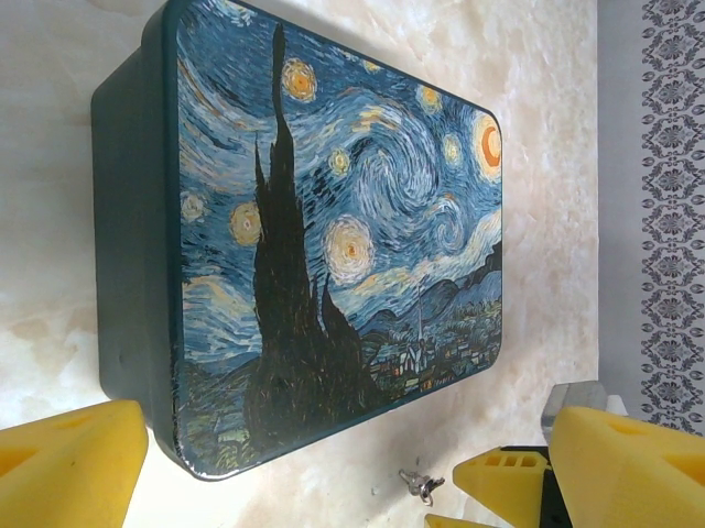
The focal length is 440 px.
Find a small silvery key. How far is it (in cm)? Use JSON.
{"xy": [422, 484], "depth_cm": 30.2}
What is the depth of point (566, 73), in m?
0.496
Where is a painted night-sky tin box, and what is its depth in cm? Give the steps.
Location: (300, 197)
Opposite edges: (295, 26), (299, 446)
Size in pixels = sqrt((299 - 295)^2 + (446 - 26)^2) = 420 px
Physical size ≈ 12.7 cm
Distance from the camera = focal length * physical size / size in pixels = 440 * 12.7 / 420 = 13.3 cm
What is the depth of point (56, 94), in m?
0.150
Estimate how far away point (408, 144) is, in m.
0.167
